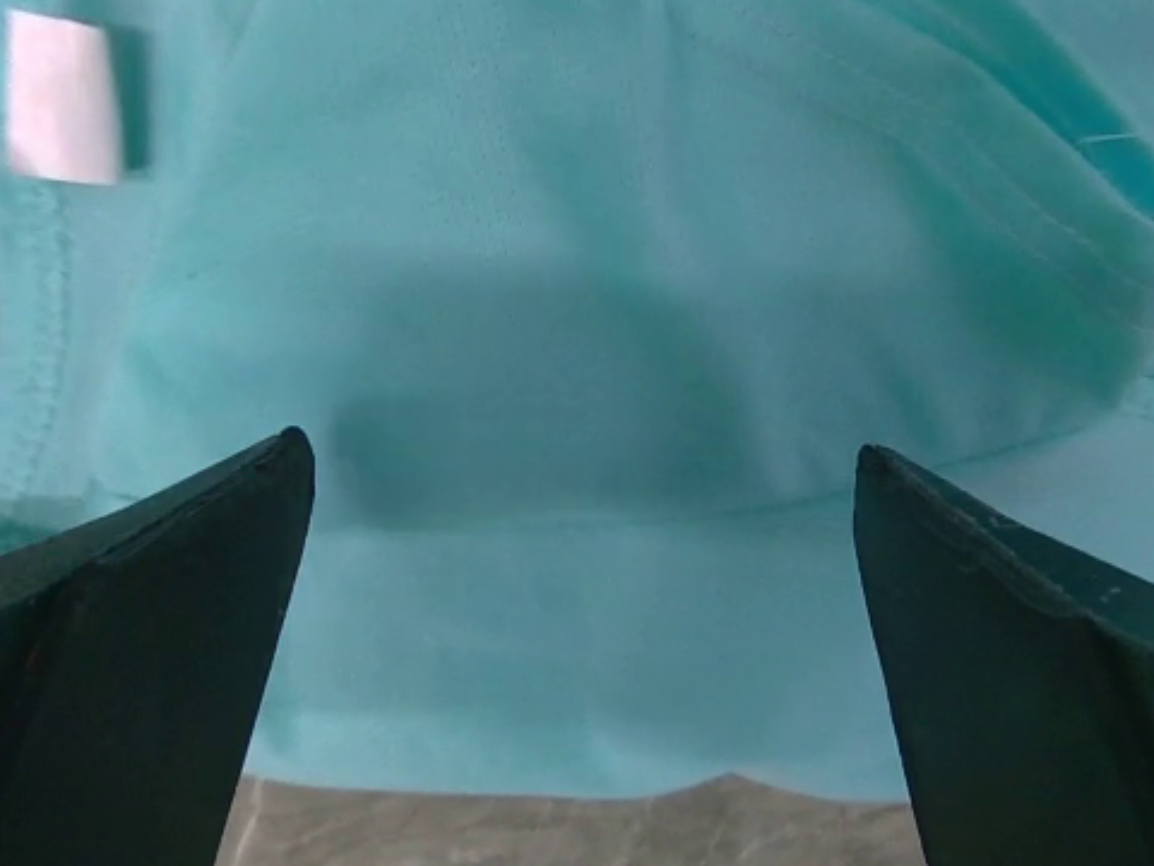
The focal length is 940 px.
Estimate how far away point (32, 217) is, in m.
0.164
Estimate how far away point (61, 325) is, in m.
0.170
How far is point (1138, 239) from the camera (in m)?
0.172
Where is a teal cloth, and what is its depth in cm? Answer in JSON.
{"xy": [633, 140], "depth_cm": 16.5}
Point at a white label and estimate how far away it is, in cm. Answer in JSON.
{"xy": [61, 97], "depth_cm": 14.6}
